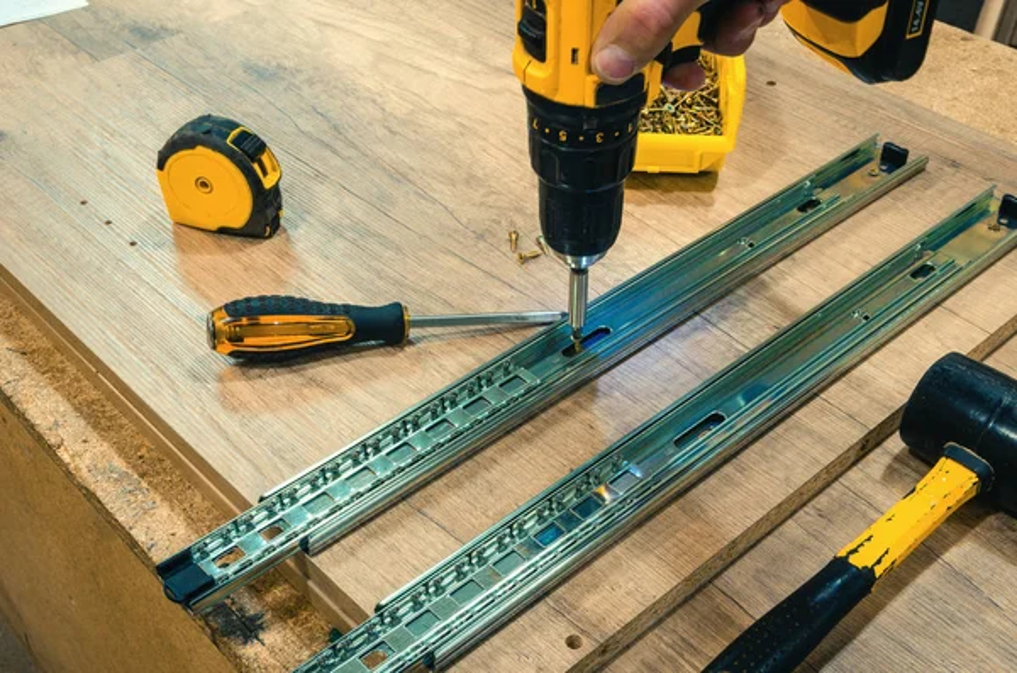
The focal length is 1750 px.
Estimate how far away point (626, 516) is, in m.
0.90
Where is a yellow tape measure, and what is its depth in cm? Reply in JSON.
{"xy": [221, 178], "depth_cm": 105.0}
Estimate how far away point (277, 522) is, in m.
0.90
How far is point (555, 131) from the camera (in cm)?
85.6
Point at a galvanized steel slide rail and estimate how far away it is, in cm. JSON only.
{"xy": [524, 382], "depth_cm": 97.0}
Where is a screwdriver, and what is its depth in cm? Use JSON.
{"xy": [329, 326], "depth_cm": 97.6}
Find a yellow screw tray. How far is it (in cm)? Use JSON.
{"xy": [699, 144], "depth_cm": 109.2}
